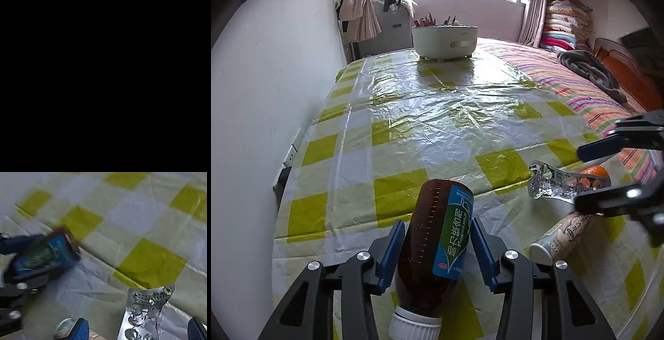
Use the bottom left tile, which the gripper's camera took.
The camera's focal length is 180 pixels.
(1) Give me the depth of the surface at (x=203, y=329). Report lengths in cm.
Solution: 8.6 centimetres
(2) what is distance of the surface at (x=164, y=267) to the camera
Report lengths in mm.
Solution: 165 millimetres
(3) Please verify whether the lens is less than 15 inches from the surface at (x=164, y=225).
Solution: yes
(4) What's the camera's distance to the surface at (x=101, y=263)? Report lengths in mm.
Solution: 186 millimetres
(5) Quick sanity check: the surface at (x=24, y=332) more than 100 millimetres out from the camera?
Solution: yes
